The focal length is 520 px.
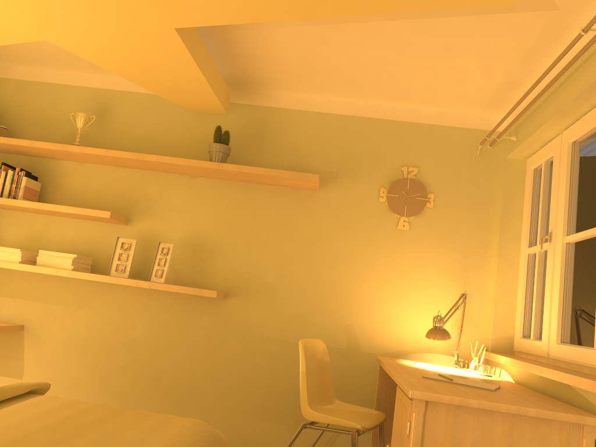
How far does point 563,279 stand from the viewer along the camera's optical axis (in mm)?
2646

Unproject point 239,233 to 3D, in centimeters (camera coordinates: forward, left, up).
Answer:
(350, 40, -7)

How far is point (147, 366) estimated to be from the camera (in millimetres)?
3388

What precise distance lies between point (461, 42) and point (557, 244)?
1.17m

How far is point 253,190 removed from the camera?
3.54 meters

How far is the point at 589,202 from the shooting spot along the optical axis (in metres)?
2.50

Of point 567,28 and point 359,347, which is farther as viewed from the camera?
point 359,347

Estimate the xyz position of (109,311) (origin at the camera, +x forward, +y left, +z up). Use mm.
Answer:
(3464, 1263, -592)

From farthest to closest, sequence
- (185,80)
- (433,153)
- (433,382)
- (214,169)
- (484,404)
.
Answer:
(433,153)
(214,169)
(185,80)
(433,382)
(484,404)

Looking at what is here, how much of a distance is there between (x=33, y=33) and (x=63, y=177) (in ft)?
3.94

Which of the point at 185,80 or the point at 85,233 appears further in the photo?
the point at 85,233

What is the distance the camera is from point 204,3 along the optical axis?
2183mm

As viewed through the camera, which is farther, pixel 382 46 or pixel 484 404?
pixel 382 46

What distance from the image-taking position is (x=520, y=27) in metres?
2.46

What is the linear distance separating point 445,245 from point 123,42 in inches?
89.7

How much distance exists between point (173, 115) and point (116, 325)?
4.91 ft

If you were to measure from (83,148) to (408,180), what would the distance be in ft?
7.03

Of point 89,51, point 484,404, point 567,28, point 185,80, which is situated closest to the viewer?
point 484,404

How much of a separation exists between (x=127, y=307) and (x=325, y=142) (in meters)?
1.74

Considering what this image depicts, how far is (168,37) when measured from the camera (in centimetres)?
252

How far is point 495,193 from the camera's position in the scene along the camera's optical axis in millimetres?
3434

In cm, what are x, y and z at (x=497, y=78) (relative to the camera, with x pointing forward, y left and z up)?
(298, -115, 84)

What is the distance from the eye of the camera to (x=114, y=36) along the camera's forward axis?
259 cm
